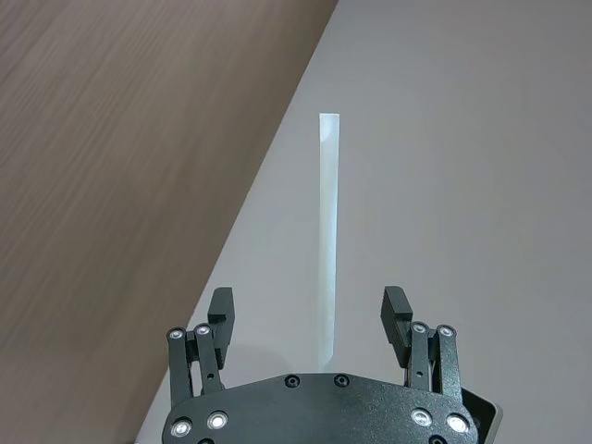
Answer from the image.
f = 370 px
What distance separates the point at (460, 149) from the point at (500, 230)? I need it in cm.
16.6 centimetres
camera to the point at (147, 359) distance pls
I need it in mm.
611 millimetres
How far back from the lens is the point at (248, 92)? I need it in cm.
61.3 centimetres
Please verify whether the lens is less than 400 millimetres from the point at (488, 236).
No
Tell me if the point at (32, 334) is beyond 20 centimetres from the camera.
Yes
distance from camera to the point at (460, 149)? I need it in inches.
26.3 inches
